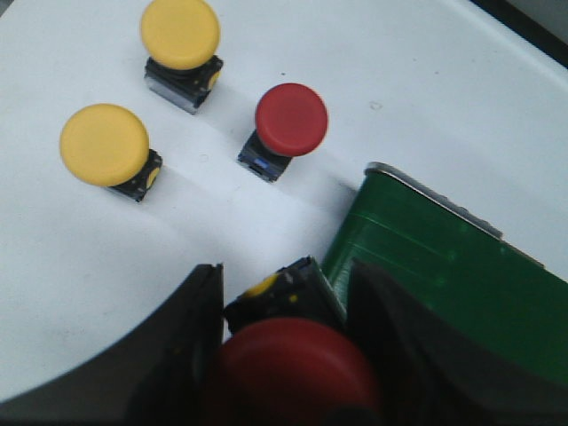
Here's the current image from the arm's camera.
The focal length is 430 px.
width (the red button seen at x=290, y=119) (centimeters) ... 3.7
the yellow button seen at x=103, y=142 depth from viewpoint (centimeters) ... 19.8
